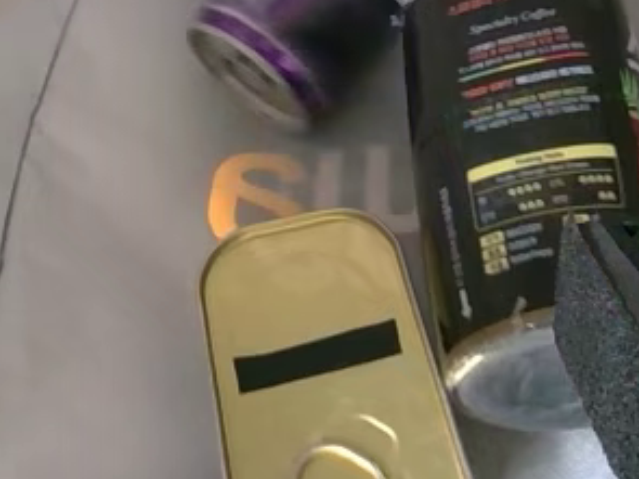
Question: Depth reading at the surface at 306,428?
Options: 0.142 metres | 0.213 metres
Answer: 0.213 metres

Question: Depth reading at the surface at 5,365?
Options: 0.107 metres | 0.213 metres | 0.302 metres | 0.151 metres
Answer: 0.302 metres

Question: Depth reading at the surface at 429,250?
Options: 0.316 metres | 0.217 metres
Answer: 0.217 metres

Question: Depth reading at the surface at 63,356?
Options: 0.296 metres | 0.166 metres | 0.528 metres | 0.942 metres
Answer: 0.296 metres

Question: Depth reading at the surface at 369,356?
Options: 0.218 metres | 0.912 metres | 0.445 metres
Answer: 0.218 metres

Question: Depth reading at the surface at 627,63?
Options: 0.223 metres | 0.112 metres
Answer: 0.223 metres

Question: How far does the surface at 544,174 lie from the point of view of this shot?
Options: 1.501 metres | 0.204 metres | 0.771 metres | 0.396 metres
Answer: 0.204 metres

